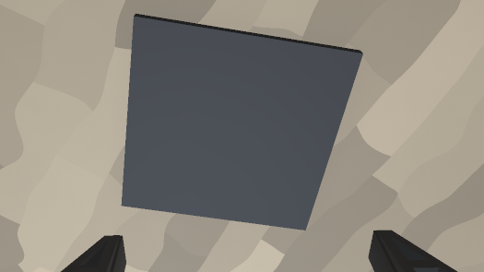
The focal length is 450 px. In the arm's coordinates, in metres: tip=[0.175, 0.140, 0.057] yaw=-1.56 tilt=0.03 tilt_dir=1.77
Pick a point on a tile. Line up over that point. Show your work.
Tile: at (231, 121)
Going straight down, the gripper lands at: (240, 134)
Error right in the image: about -0.004 m
Error up in the image: about 0.006 m
Image right, in the arm's axes = (cos(yaw), sin(yaw)) = (cos(-1.56), sin(-1.56)) = (0.011, -1.000)
Image up, in the arm's axes = (-sin(yaw), cos(yaw)) = (1.000, 0.011)
Move = error right * image right + error up * image up = -0.004 * (0.011, -1.000) + 0.006 * (1.000, 0.011) = (0.006, 0.004) m
Target = tip + move = (0.175, 0.140) + (0.006, 0.004) = (0.181, 0.144) m
Length of the move = sqrt(0.006^2 + 0.004^2) = 0.007 m
Already lined up (within 0.02 m)? 0.007 < 0.02, so yes
